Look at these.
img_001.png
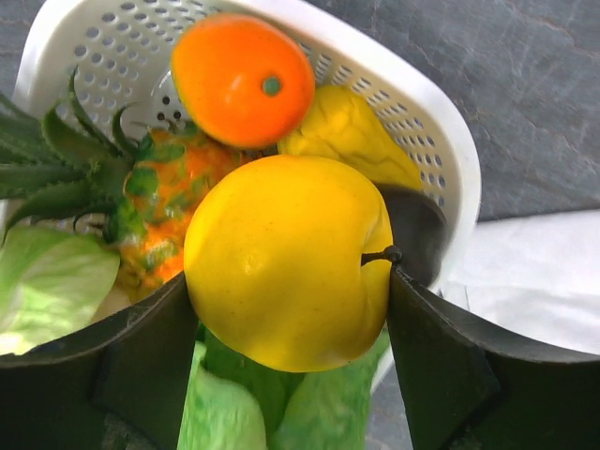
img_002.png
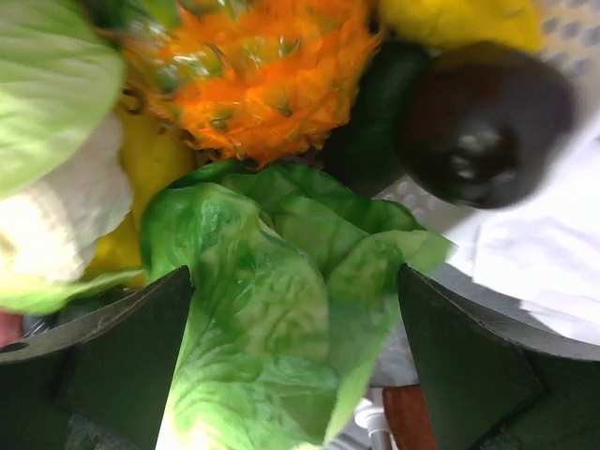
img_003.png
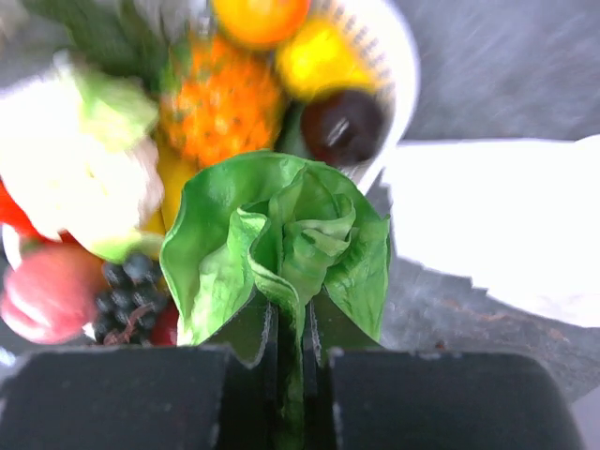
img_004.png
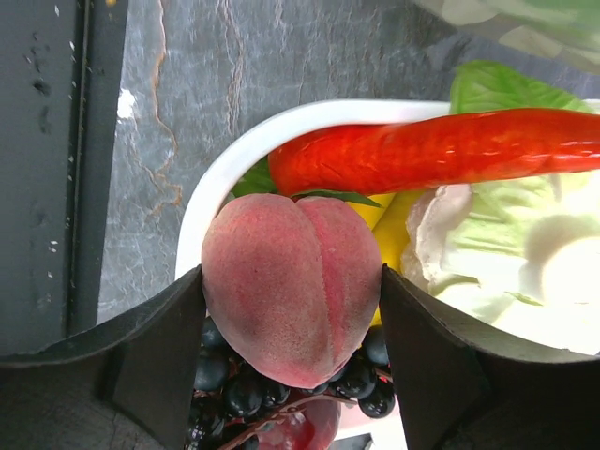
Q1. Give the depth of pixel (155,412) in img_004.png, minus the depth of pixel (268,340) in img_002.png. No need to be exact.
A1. -4 centimeters

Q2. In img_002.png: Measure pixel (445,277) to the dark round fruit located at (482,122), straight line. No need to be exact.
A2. Roughly 22 centimeters

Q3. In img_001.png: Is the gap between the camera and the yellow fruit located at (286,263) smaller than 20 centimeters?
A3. Yep

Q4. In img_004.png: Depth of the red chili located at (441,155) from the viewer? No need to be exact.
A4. Roughly 13 centimeters

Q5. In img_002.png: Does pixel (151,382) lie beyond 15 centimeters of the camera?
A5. Nope

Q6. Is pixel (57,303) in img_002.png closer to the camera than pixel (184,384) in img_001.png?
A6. Nope

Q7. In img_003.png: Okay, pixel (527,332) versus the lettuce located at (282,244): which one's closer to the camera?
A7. The lettuce located at (282,244)

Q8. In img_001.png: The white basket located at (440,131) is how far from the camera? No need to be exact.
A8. Roughly 18 centimeters

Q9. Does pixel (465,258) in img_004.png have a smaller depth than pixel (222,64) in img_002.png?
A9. Nope

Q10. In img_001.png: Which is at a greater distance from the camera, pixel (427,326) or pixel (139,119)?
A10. Pixel (139,119)

